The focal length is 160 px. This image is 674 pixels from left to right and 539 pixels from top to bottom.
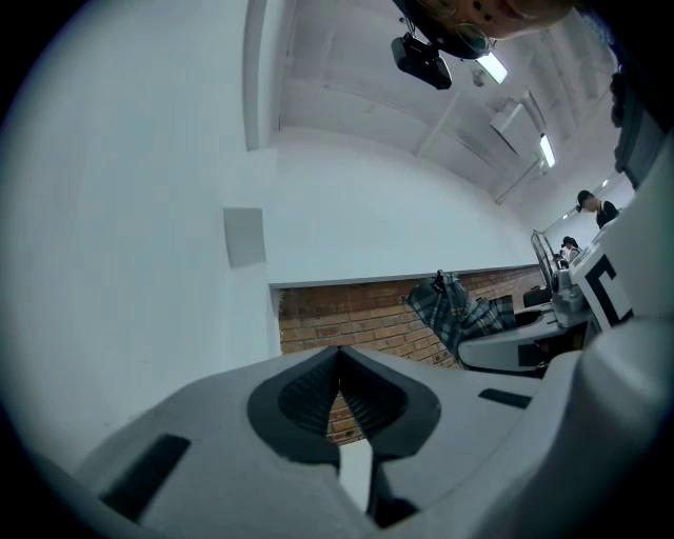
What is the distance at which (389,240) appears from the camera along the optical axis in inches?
35.91

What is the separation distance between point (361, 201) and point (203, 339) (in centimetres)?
106.2

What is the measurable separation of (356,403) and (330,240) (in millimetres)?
755

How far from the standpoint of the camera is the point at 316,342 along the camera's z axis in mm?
719

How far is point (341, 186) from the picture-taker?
1.022 meters

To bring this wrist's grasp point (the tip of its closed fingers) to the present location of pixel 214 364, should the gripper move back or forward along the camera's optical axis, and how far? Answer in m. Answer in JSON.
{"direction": "forward", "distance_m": 0.240}

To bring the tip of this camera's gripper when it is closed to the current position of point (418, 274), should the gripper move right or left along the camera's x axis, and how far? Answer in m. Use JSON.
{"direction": "right", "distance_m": 0.467}

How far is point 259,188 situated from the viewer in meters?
0.571

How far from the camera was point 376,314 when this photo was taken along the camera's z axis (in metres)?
0.859

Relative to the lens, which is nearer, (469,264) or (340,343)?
(340,343)

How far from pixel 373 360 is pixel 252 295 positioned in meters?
0.576

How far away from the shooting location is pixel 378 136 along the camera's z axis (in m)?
1.564

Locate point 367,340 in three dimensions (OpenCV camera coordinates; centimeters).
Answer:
(15.3, 38.4, 78.2)

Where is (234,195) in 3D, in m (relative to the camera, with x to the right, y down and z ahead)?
(-0.399, -0.280, 0.518)

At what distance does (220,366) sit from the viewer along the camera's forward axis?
0.380m

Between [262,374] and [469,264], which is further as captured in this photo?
[469,264]

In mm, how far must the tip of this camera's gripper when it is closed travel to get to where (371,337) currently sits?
773

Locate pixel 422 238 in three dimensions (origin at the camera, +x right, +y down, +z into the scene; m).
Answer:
(0.591, -0.204, 1.016)

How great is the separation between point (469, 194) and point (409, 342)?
2420mm

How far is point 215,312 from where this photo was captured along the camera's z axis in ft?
1.371

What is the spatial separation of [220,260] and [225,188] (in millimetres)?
284

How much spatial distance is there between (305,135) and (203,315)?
1.741m

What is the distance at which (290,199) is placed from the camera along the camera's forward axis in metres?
0.854

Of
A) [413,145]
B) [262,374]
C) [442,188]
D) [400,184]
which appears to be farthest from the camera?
[413,145]

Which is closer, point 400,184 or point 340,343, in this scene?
point 340,343

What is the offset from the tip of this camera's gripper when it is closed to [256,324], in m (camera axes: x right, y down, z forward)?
(-0.295, 0.149, 0.397)

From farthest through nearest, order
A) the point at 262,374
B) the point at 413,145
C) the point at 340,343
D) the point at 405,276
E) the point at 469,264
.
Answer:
the point at 413,145 > the point at 469,264 > the point at 405,276 > the point at 340,343 > the point at 262,374
